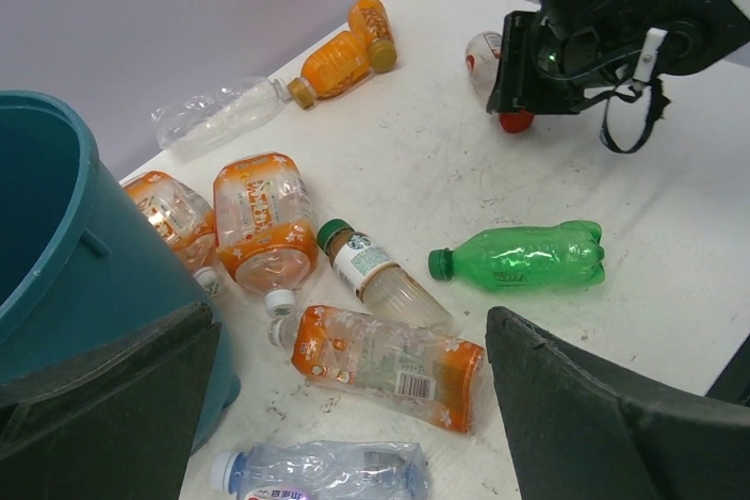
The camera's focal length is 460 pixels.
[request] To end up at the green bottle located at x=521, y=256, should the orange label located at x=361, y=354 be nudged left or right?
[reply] Right
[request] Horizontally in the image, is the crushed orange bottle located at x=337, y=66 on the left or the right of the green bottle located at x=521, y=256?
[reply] Left
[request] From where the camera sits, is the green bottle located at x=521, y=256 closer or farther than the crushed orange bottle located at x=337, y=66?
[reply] Closer
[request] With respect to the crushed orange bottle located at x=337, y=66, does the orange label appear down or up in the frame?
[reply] Down
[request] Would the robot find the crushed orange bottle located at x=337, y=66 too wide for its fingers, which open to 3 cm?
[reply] Yes
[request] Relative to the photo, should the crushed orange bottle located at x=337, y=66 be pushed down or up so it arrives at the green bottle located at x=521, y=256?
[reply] Down
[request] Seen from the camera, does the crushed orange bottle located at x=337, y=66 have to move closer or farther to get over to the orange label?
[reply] Closer
